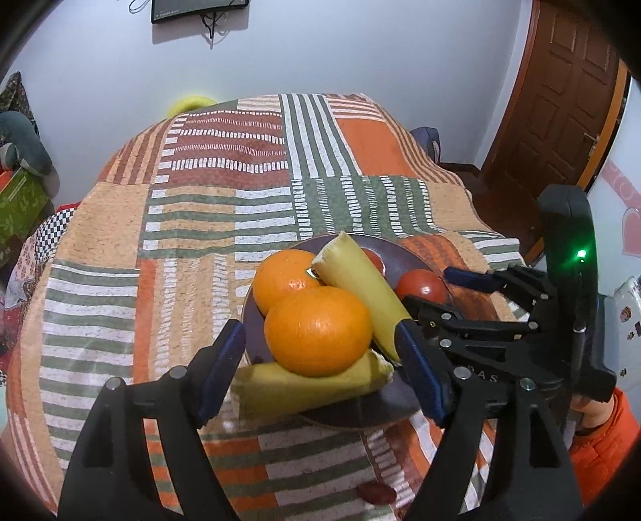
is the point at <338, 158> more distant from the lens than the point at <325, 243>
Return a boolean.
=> True
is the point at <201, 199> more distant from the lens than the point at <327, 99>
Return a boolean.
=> False
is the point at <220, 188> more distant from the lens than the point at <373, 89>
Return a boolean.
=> False
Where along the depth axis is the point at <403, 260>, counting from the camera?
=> 25.2 cm
